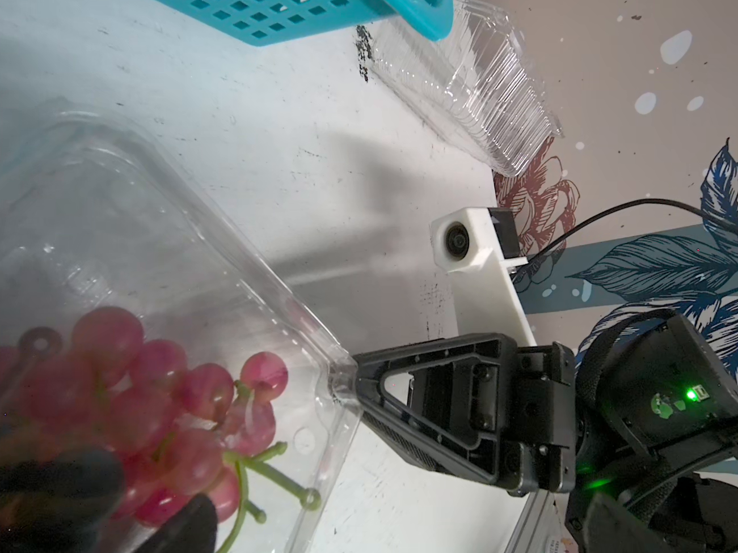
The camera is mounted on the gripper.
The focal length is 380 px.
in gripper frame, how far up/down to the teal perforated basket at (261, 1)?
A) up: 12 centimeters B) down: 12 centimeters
A)
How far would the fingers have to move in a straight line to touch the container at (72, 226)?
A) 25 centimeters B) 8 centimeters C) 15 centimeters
C)
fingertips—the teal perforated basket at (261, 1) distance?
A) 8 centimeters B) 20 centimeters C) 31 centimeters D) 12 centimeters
B)
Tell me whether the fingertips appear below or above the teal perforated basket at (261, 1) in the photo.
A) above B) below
B)
